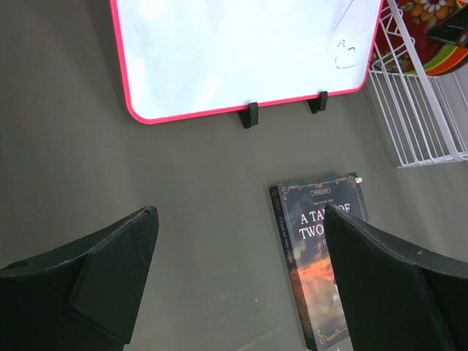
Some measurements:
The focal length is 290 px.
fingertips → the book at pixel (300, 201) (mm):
252
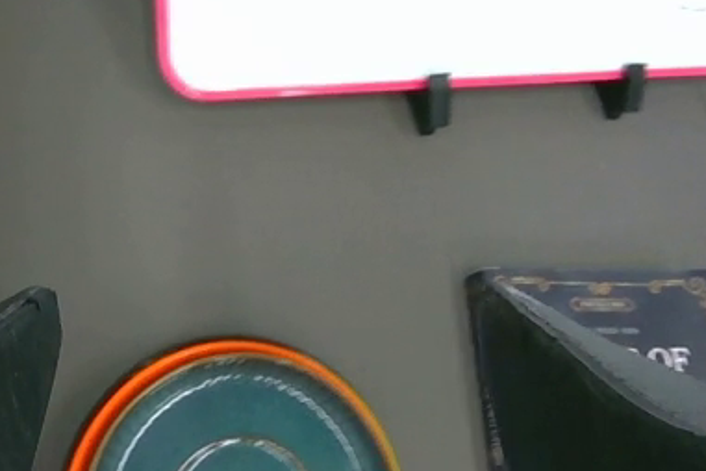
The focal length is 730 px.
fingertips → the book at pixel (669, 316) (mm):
346
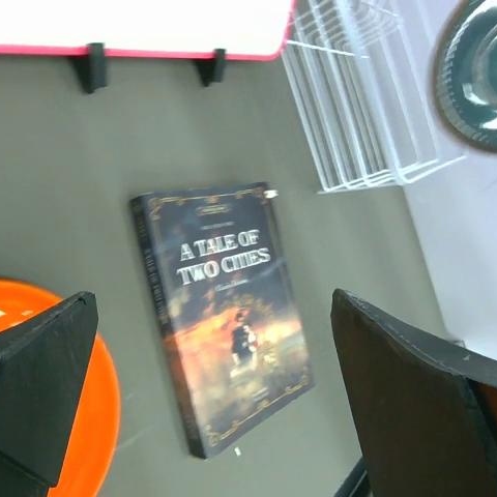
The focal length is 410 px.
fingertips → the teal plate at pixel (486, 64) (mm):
306
